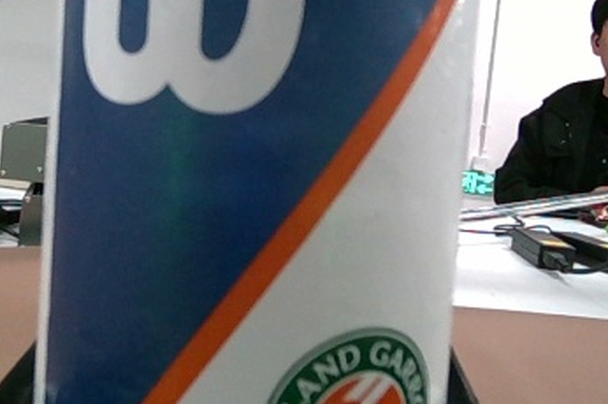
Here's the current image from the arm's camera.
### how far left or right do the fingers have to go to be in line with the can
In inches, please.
right: 0.3 in

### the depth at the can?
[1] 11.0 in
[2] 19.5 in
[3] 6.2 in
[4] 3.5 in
4

